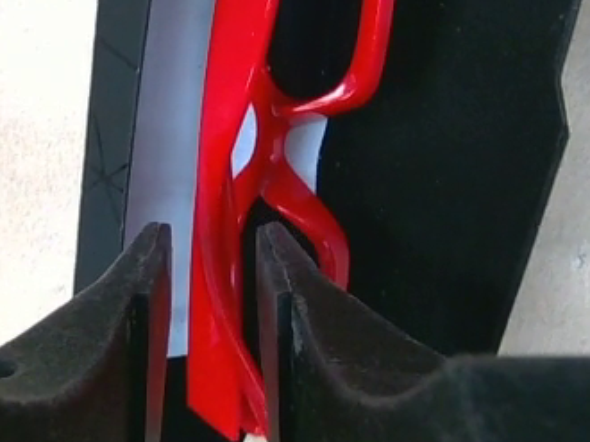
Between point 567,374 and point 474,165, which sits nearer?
point 567,374

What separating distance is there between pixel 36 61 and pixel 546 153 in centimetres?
13.8

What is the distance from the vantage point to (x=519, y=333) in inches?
7.41

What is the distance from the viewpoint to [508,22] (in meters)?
0.142

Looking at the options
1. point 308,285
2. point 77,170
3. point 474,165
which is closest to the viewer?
point 308,285

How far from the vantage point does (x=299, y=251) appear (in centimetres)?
12.7

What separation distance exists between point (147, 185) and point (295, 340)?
0.296 feet

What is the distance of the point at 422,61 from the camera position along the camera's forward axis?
0.155m

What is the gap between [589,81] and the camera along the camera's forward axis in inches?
6.49

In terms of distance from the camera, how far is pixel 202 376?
0.580 ft

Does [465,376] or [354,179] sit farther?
[354,179]

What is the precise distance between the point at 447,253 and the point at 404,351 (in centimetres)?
7.6

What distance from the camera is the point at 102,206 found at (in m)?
0.168

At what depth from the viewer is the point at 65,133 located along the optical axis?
19.9 cm

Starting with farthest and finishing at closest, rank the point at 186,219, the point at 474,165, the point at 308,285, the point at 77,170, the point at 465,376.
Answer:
the point at 77,170 > the point at 186,219 > the point at 474,165 > the point at 308,285 > the point at 465,376

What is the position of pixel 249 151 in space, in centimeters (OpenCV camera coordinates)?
(-1.0, -1.6, 15.8)

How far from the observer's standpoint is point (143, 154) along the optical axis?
6.53 inches

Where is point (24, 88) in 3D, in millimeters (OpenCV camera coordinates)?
(-80, -39, 198)

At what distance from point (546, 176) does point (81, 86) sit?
0.409ft

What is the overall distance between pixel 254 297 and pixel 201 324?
0.015 metres

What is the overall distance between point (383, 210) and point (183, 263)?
50mm

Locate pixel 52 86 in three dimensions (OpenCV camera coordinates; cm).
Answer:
(-7.0, -3.9, 19.6)

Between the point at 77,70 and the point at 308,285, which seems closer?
the point at 308,285
